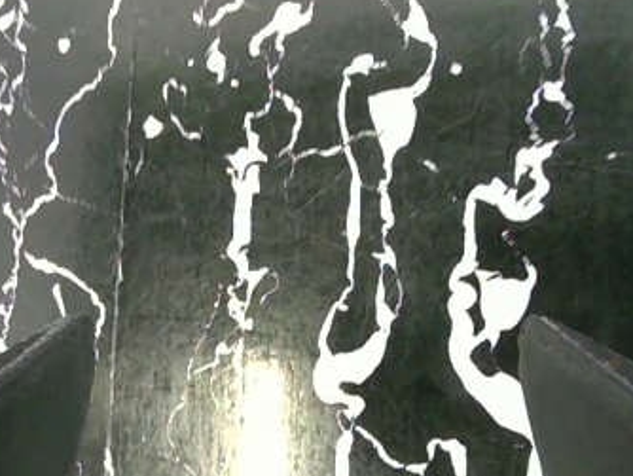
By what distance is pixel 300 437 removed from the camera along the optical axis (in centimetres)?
21.4

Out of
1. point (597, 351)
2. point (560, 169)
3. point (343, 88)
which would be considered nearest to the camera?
point (597, 351)

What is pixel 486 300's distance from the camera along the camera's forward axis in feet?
0.670

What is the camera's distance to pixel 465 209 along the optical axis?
210 mm

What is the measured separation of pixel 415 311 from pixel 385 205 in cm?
3.2

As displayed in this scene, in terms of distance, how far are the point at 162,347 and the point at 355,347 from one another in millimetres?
62

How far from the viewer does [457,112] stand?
214 mm

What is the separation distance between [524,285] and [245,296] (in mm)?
82

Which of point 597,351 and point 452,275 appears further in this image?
point 452,275

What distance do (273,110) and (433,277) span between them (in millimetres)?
72

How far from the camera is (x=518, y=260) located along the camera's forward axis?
0.667 feet

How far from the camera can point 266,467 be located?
0.709 feet

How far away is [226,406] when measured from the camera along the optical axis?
22.2 centimetres

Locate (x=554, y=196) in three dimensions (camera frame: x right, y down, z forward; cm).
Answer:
(6.5, -1.1, 20.3)

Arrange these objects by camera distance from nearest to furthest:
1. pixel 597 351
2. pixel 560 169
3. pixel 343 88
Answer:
pixel 597 351 < pixel 560 169 < pixel 343 88

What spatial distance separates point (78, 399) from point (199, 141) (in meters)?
0.115

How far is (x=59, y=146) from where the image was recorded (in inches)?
9.95

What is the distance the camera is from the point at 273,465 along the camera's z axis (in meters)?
0.215

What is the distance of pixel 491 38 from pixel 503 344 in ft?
0.286

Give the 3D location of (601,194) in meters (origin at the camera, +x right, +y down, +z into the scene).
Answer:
(0.077, -0.012, 0.199)

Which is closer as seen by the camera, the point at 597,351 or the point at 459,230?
the point at 597,351

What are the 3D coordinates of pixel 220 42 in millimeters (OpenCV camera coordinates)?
(-31, -63, 240)
